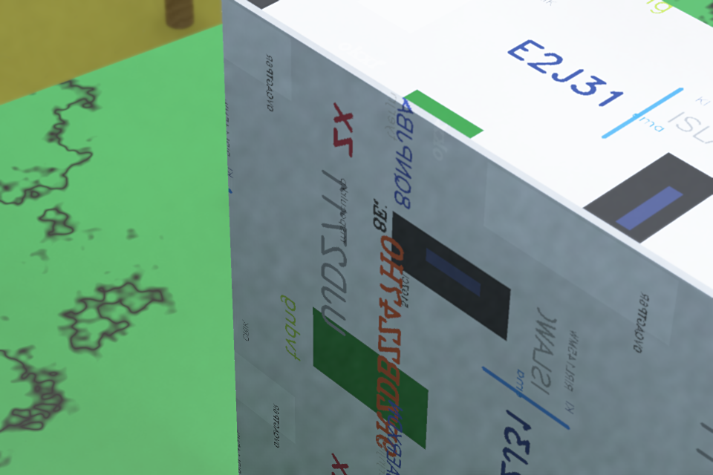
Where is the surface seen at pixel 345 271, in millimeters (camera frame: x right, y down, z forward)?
(-2, 6, 385)

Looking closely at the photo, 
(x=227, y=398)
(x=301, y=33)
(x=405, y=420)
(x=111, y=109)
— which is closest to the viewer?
(x=301, y=33)

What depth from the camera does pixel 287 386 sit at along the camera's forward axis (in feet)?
1.380

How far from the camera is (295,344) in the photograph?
41.1 centimetres

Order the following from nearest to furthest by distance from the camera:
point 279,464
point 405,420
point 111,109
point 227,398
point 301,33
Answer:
point 301,33 → point 405,420 → point 279,464 → point 227,398 → point 111,109

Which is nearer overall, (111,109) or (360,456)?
(360,456)

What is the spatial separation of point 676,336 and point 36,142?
1.337 ft

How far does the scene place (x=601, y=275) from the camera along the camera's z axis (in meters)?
0.329

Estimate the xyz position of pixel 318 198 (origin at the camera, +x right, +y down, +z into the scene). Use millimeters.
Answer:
(-7, -7, 381)

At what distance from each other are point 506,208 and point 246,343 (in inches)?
3.97

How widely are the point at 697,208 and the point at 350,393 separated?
0.100m

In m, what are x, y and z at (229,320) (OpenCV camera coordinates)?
(-0.038, 0.025, 0.629)

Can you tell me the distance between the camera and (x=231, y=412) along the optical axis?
0.599 metres

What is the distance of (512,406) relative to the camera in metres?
0.364

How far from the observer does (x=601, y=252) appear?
0.327m

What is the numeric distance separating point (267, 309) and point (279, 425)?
1.20 inches

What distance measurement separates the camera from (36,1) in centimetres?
203.7

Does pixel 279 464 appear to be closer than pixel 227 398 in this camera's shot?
Yes

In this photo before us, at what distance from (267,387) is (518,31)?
0.339 ft

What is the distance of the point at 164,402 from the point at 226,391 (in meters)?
0.018

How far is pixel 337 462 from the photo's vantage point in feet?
1.377

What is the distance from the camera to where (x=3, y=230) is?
66.0 centimetres
